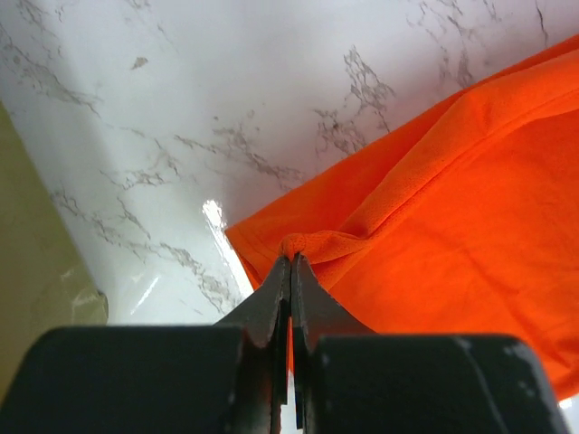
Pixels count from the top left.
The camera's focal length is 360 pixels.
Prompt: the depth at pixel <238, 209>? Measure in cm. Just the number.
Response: 27.4

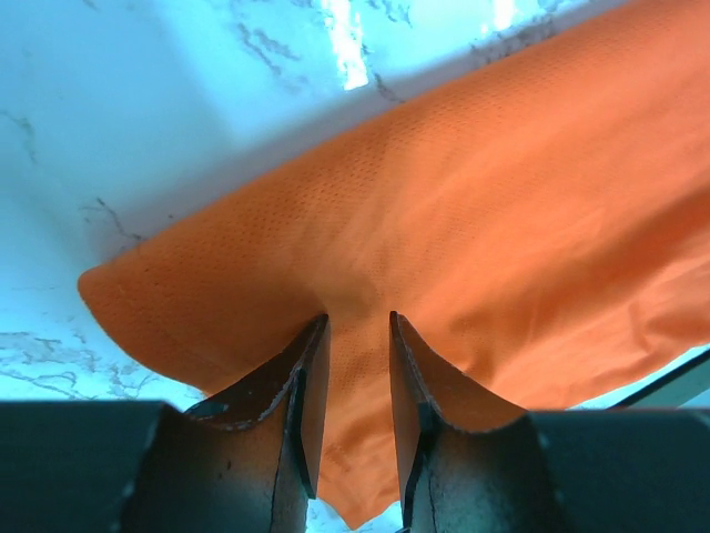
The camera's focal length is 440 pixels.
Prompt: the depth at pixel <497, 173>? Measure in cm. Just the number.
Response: 13.4

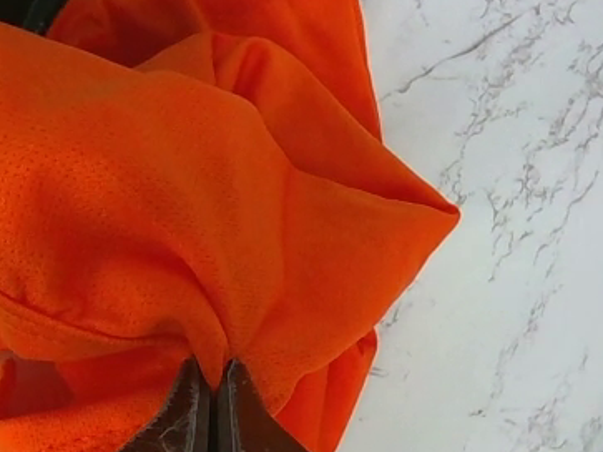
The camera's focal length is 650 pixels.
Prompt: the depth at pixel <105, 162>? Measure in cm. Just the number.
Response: 14.3

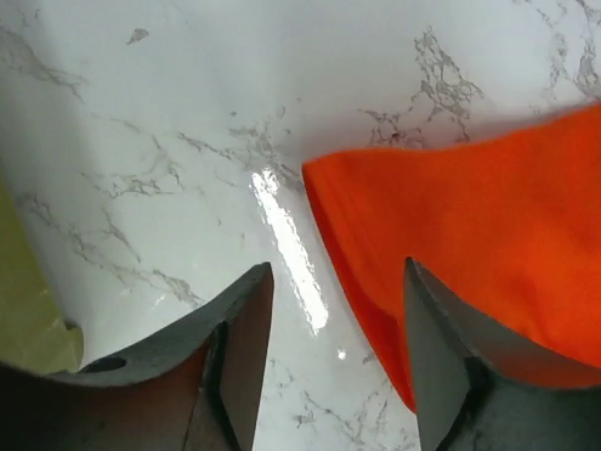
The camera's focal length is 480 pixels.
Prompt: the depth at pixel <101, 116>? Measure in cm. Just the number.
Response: 26.5

